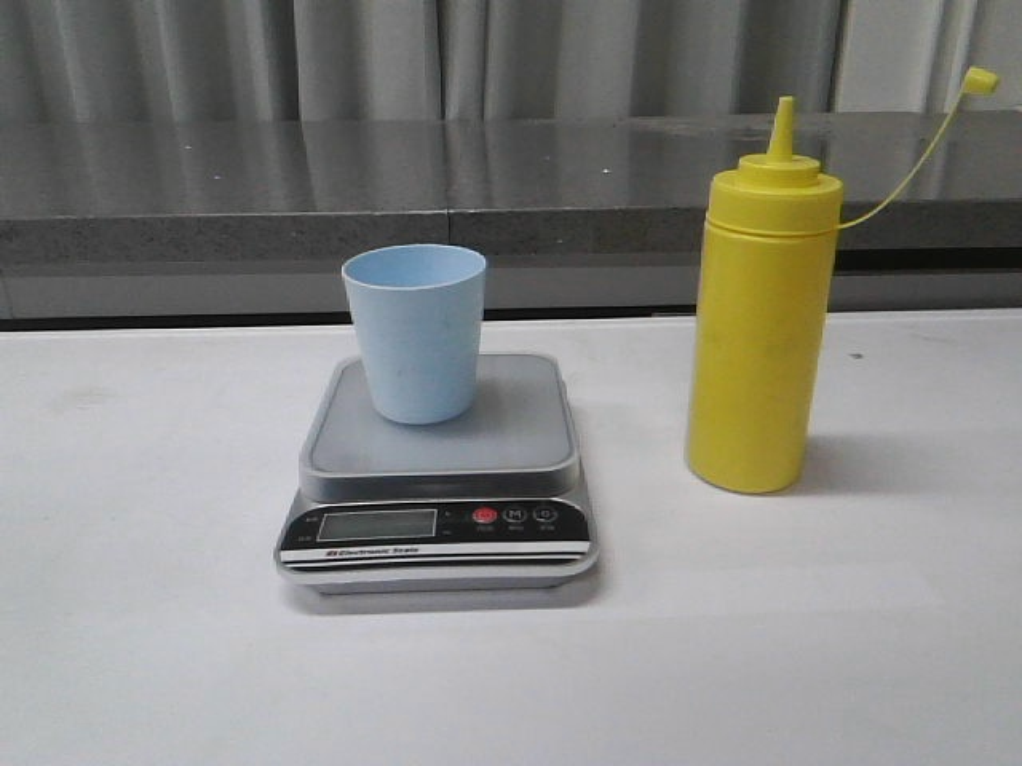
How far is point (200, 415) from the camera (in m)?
0.524
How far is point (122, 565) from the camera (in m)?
0.378
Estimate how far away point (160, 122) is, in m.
1.283
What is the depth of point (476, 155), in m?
1.224
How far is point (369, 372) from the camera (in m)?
0.413
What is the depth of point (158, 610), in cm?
34.9
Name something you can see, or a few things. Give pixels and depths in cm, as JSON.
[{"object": "grey stone counter ledge", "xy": [907, 184], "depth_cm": 122.7}, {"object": "grey curtain", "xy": [202, 59], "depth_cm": 120.2}]
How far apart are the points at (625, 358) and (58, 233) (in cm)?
45.8
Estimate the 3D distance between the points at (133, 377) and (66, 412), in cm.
6.4
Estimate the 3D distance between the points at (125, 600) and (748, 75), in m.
1.183
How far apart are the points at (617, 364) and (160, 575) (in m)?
0.344
